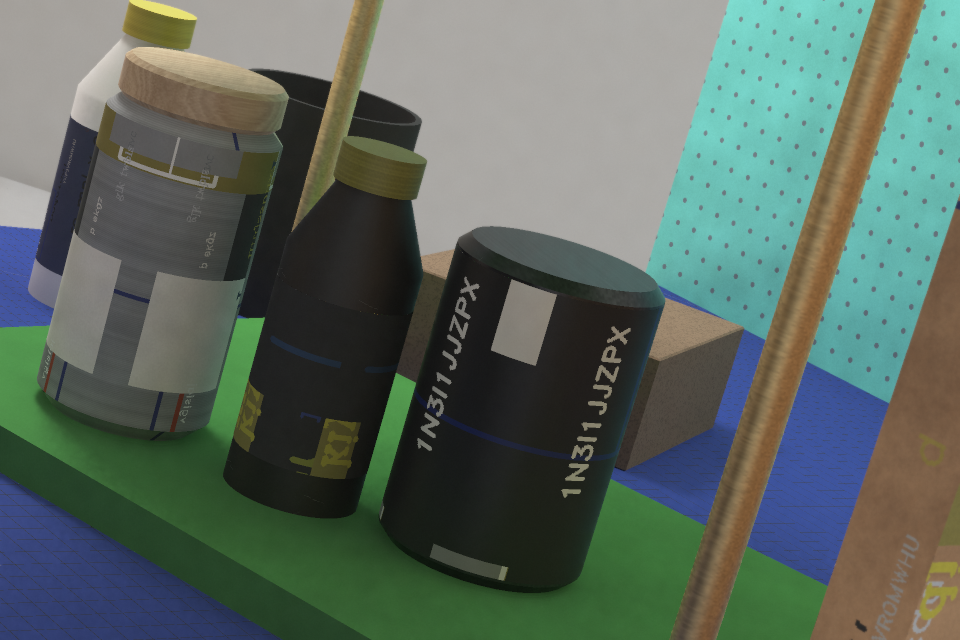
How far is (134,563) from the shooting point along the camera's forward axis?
0.805 metres

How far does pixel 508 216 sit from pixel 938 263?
13.415 feet

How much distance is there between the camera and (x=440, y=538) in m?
0.828

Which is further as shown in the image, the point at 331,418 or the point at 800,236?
the point at 331,418

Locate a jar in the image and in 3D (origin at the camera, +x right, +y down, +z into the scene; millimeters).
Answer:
(163, 245), at (-110, -26, 854)

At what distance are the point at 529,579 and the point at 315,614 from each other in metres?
0.092

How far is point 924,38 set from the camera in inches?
52.98

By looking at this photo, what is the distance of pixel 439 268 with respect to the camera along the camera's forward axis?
1110mm

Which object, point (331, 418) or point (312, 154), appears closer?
point (331, 418)

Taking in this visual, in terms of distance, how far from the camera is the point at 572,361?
0.810 m

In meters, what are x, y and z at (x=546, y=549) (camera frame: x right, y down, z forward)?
(0.022, 0.078, 0.830)

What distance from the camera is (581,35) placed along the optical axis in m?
4.441

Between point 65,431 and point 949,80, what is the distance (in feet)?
2.092

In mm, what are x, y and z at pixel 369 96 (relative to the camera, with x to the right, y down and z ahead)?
(-54, -109, 1197)

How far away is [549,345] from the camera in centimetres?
80.8

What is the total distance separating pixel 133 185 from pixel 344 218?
0.078 m

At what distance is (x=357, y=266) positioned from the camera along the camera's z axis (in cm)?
82.9

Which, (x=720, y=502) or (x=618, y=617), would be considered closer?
(x=720, y=502)
